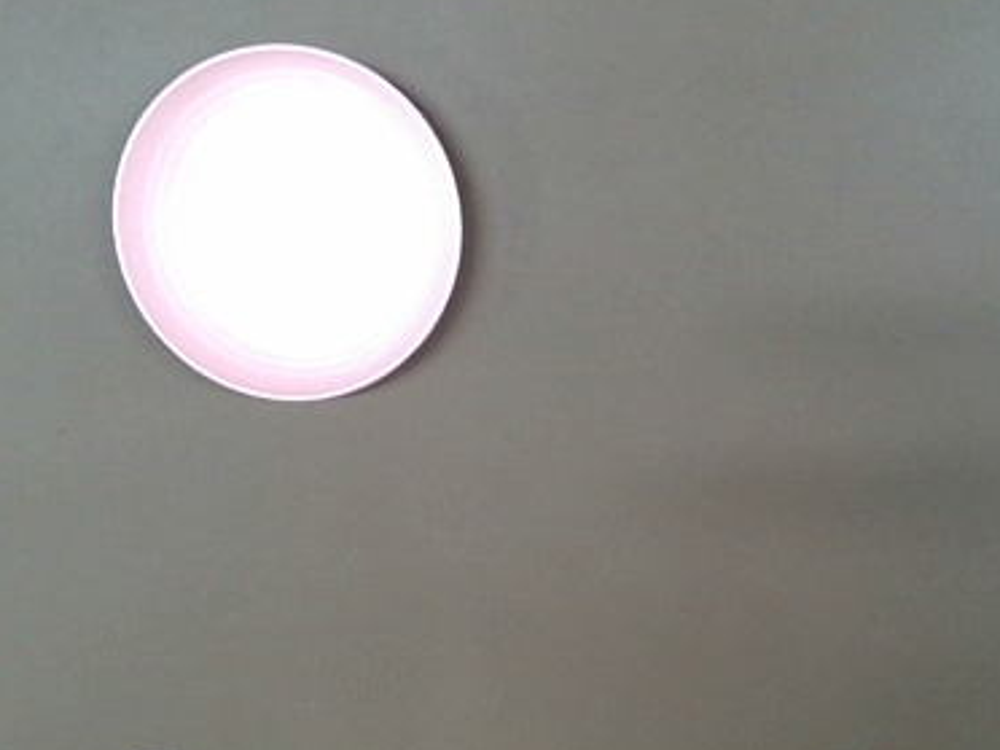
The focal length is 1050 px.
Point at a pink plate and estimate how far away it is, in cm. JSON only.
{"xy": [288, 221], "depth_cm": 59.9}
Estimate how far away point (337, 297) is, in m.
0.608
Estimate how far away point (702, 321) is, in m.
0.616
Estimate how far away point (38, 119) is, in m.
0.595
